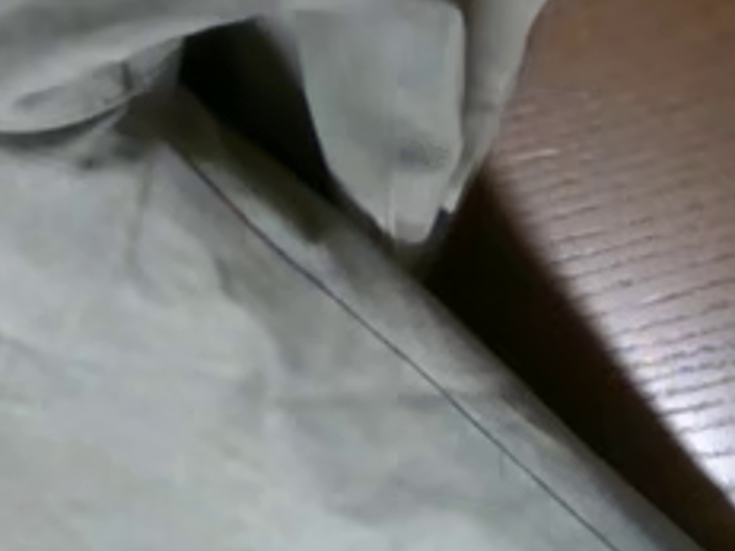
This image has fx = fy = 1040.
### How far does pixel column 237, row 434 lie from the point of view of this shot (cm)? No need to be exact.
Around 27 centimeters.

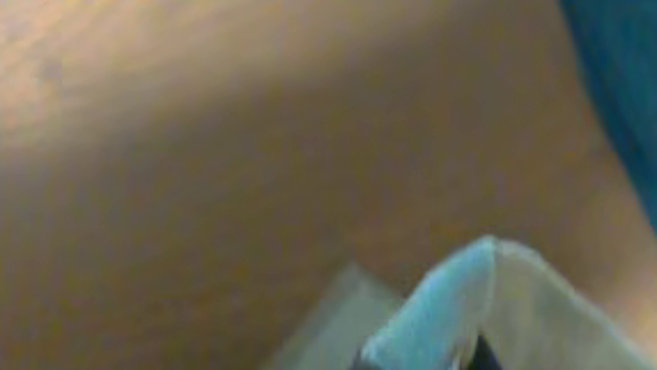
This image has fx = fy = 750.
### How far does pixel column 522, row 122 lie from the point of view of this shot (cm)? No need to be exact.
Around 47 centimeters.

